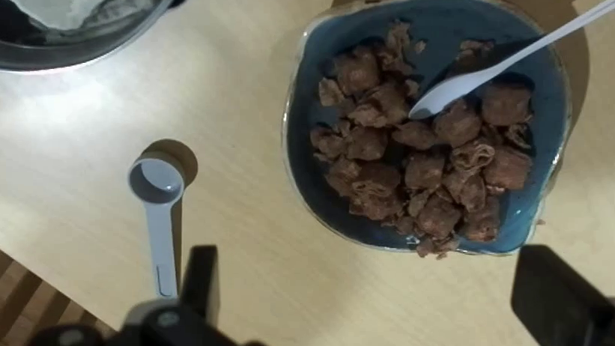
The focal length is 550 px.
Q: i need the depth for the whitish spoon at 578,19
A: About 32.2 cm.
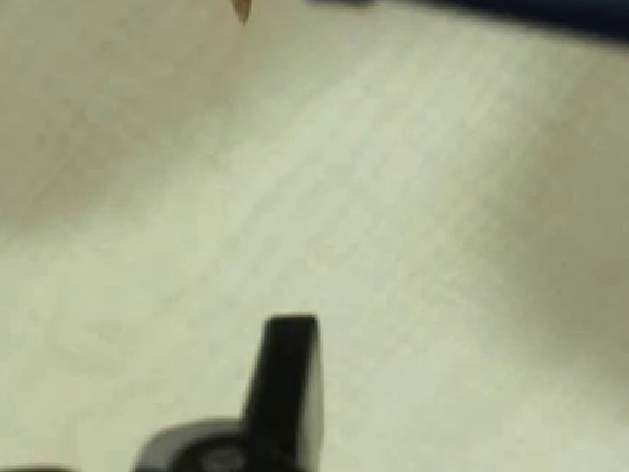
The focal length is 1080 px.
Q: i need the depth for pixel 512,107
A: About 36.0 cm.
